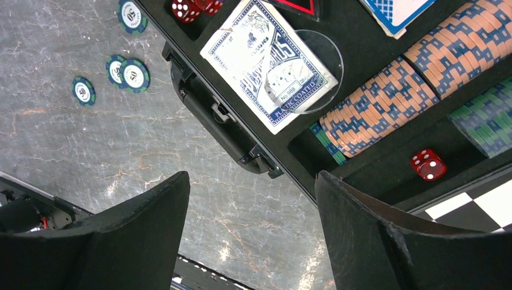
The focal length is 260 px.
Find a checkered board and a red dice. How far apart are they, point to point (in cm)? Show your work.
Checkered board: pixel (475, 209), depth: about 23.6 cm
Red dice: pixel (429, 166), depth: about 19.5 cm
Offset across the image: about 8.2 cm
Depth offset = 23.6 - 19.5 = 4.1 cm
Straight-line distance = sqrt(offset across the image^2 + depth offset^2) = sqrt(8.2^2 + 4.1^2) = 9.2 cm
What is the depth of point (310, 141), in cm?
23.4
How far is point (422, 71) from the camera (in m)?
0.156
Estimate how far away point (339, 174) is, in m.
0.214
